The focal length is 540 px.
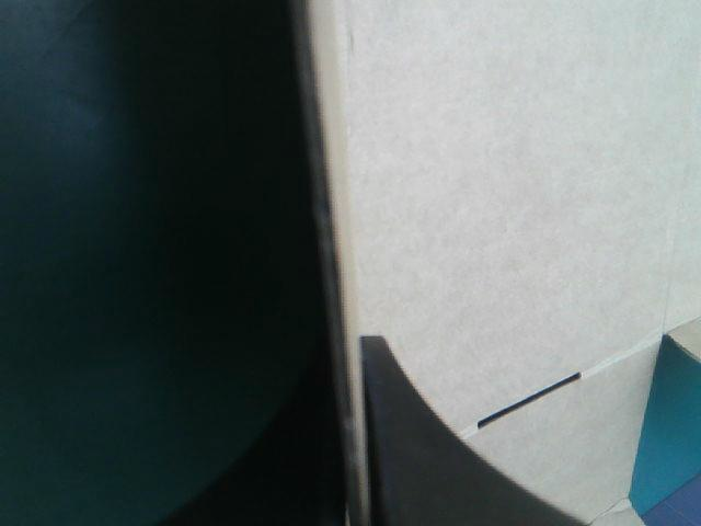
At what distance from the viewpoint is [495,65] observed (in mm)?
174

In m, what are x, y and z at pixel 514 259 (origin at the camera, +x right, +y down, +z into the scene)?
(0.063, 0.009, 0.205)

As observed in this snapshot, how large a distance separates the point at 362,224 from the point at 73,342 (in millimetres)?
84

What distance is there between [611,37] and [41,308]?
0.200 m

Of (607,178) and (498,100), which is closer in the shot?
(498,100)

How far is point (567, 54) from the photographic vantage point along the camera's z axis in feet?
0.617

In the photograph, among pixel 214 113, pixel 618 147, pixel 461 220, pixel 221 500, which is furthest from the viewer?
pixel 618 147

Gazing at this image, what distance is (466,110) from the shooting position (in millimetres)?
173

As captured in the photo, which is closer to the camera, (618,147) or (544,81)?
(544,81)

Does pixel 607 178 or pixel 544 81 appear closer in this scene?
pixel 544 81

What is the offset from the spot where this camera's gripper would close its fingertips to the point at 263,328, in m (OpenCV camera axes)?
(-0.026, -0.004, 0.040)

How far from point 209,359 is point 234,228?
39 mm

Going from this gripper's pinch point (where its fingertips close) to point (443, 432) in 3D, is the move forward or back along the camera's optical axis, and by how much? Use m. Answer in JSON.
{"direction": "back", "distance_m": 0.041}

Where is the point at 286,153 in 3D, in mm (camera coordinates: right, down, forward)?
(-16, -23, 148)

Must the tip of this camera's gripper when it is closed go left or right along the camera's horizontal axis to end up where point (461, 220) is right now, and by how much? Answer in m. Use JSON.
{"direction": "right", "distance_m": 0.038}

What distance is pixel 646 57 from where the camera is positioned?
209 mm

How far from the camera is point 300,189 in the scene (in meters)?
0.153

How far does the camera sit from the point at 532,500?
0.203 ft

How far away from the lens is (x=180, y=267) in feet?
0.466

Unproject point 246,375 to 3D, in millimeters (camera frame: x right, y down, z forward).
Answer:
(-30, 42, 162)

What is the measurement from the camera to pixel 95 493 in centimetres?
14.8

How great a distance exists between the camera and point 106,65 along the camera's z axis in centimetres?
12.1

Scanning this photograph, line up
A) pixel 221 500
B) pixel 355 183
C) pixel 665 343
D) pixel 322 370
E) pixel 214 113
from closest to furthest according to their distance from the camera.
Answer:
pixel 221 500
pixel 322 370
pixel 214 113
pixel 355 183
pixel 665 343

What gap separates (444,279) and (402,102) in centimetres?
6.5

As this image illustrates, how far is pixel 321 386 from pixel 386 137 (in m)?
0.090

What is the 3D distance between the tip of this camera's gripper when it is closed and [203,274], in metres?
0.052

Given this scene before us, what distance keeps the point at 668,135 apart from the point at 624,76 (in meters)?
0.042
